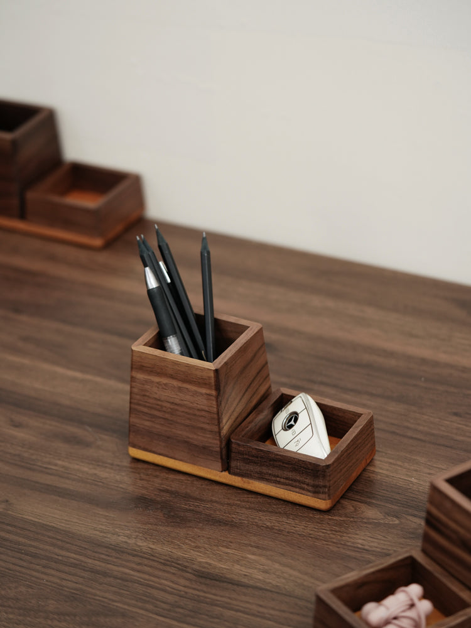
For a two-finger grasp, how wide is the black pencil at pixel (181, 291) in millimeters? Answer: About 6 mm
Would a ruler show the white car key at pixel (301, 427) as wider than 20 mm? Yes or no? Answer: Yes
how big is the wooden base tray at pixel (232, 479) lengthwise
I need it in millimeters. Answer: About 162 mm
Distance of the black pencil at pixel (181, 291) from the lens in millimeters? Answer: About 984 mm
